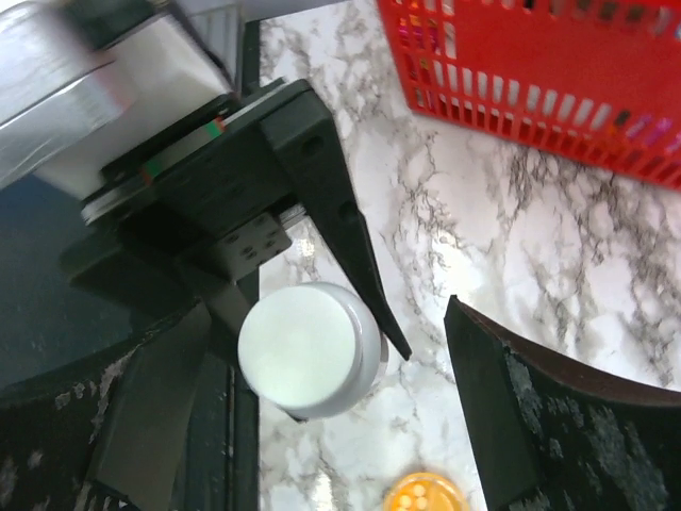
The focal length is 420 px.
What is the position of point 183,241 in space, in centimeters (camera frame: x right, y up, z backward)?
(-6.3, 0.7, -16.4)

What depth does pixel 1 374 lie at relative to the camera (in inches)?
19.60

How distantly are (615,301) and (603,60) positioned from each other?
8.63 inches

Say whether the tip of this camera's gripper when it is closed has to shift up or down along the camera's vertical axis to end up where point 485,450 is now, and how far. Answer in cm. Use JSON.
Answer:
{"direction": "down", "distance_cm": 3.2}

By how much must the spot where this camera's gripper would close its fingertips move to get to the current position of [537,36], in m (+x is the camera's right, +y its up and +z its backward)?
(0.151, 0.185, -0.160)

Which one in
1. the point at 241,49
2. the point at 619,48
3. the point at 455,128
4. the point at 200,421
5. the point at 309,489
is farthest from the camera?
the point at 241,49

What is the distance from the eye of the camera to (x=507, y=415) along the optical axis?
0.313 ft

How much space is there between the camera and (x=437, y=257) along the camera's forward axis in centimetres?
44.2

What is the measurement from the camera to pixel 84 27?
79 mm

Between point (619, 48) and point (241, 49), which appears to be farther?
point (241, 49)

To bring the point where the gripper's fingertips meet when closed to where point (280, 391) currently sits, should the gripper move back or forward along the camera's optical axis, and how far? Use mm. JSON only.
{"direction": "back", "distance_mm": 19}

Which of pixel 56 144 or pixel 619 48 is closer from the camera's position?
pixel 56 144

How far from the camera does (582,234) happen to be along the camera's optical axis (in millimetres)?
420

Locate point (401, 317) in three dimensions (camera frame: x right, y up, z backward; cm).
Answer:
(6.0, -6.1, -42.9)

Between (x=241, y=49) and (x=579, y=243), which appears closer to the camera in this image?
(x=579, y=243)

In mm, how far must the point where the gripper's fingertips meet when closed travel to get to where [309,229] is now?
339

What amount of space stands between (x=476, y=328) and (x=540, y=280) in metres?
0.337

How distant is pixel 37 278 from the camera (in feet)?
1.751

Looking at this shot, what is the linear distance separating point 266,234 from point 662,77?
30.0 centimetres

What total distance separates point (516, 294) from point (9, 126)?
1.361 feet

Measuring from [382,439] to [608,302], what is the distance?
0.251 m

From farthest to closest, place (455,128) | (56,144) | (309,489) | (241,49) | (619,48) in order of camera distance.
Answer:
(241,49)
(455,128)
(309,489)
(619,48)
(56,144)

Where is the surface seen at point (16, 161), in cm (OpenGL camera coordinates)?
(-6.4, 1.9, -8.0)

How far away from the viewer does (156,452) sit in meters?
0.107

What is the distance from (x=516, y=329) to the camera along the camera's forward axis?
403 mm

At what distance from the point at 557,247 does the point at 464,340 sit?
0.346 metres

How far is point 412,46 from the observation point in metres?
0.385
